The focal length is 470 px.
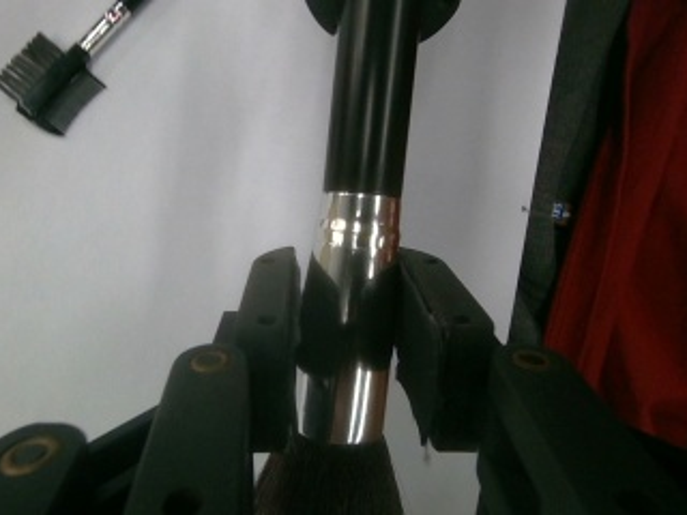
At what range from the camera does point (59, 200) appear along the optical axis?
143 mm

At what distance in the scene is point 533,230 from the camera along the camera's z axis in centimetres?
24.8

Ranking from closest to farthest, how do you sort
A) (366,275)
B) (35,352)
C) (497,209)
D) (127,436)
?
(127,436) < (366,275) < (35,352) < (497,209)

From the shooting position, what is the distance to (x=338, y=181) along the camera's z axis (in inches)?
3.53

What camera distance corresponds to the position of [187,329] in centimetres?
14.9

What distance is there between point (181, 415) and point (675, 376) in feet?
0.816

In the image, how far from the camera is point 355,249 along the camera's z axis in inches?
3.54

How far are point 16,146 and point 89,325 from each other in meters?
0.063

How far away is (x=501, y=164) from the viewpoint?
17.9 cm

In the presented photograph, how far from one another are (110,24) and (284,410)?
0.483ft

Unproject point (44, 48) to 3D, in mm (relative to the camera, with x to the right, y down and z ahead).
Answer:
(-97, -68, 141)

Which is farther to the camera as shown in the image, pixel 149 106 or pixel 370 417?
pixel 149 106

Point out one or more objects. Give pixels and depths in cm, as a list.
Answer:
- makeup brush [363, 129]: 8.6 cm

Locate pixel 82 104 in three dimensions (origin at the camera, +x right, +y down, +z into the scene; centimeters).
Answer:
(-8.7, -5.1, 14.6)

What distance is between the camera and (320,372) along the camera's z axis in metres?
0.092

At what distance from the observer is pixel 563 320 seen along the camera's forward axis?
23.8cm

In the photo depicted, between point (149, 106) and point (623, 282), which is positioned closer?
point (149, 106)
